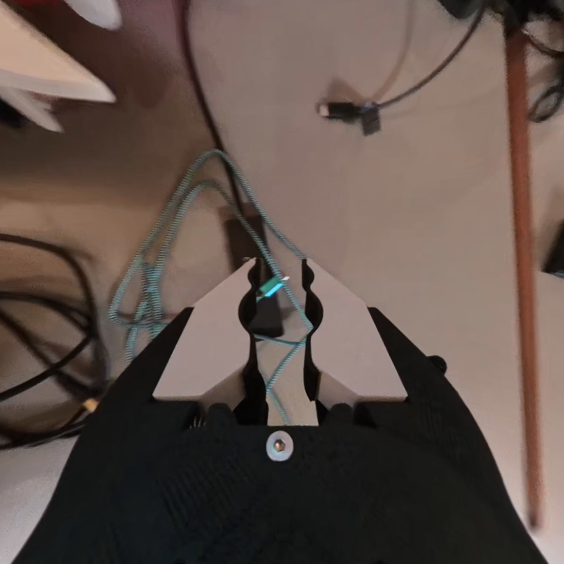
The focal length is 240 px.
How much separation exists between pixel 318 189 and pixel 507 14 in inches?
8.81

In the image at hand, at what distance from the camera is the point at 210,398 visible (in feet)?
0.210

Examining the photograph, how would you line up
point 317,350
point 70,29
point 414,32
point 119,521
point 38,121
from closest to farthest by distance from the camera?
point 119,521
point 317,350
point 38,121
point 70,29
point 414,32

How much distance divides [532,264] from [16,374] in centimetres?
49.0

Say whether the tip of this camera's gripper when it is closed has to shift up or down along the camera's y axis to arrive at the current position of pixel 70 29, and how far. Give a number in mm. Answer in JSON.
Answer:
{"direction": "up", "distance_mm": 179}

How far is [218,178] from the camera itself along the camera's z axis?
20.3 cm

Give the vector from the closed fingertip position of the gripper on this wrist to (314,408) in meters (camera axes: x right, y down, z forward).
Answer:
(0.032, 0.139, 0.081)

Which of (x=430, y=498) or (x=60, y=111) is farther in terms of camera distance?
(x=60, y=111)

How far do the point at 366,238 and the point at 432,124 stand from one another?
116 millimetres

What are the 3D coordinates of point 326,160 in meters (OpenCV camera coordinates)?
(0.039, -0.107, 0.209)

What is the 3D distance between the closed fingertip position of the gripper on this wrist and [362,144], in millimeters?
141

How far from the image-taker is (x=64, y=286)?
0.656ft

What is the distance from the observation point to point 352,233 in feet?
0.715

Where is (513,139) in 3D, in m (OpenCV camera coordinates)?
(0.216, -0.133, 0.220)

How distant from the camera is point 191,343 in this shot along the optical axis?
8.0cm

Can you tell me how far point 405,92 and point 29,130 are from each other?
31.2 cm

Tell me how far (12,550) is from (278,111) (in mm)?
465

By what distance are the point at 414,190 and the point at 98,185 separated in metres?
0.275

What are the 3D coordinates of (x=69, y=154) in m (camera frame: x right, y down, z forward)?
(-0.171, -0.103, 0.190)

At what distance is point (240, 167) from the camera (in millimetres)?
203

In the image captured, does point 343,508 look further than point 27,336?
No

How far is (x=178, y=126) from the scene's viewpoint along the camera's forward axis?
0.195 m

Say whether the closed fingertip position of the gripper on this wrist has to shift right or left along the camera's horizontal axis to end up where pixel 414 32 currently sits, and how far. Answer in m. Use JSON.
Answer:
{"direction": "right", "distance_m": 0.114}

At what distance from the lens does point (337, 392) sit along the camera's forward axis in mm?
67

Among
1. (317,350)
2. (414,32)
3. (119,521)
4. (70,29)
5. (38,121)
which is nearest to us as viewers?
(119,521)

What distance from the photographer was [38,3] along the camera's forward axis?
17.7 cm
